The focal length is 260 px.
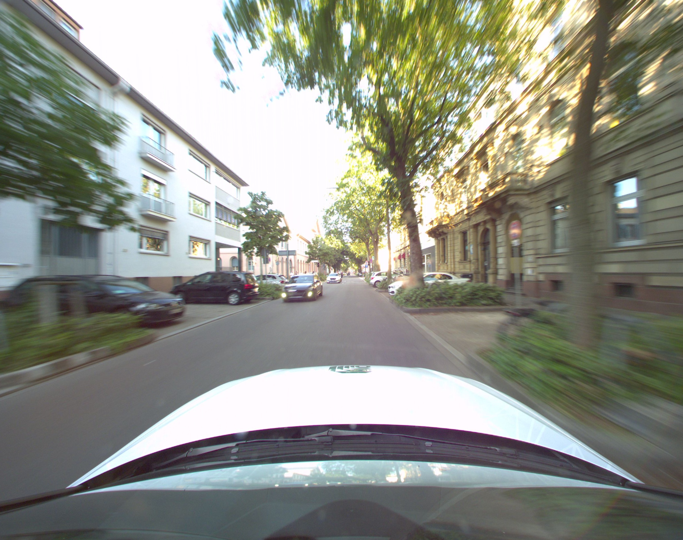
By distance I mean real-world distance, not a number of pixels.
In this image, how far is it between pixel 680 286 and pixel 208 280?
17.7 meters

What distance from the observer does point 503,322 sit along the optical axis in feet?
12.8

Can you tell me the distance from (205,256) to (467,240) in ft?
66.9

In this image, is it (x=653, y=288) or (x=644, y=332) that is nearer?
(x=644, y=332)

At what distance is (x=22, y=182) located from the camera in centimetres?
480

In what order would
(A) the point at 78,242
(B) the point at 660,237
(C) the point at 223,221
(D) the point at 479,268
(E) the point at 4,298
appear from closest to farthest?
(B) the point at 660,237 → (E) the point at 4,298 → (A) the point at 78,242 → (D) the point at 479,268 → (C) the point at 223,221

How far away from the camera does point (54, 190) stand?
5.19m

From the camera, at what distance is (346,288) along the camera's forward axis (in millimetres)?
22687

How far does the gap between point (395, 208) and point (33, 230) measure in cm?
1361

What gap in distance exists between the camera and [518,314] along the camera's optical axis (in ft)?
12.6

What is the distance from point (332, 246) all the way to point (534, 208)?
54.0 metres

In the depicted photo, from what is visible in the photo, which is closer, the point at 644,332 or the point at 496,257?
the point at 644,332

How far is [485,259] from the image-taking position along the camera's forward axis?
16637 millimetres

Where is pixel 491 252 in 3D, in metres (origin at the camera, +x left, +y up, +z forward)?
(-8.46, 0.91, 14.88)

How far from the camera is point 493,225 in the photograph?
48.6 feet

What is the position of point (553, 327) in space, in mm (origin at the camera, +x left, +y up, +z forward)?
(-2751, -770, 3392)

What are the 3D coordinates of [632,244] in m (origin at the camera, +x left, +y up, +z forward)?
(-8.69, 0.72, 7.75)

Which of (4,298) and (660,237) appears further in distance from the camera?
(4,298)

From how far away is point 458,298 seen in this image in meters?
9.71

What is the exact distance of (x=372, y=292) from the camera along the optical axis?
718 inches

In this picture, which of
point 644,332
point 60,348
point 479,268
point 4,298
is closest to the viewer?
point 644,332

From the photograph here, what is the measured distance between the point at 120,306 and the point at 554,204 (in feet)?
51.5

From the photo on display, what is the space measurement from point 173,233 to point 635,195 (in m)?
21.6
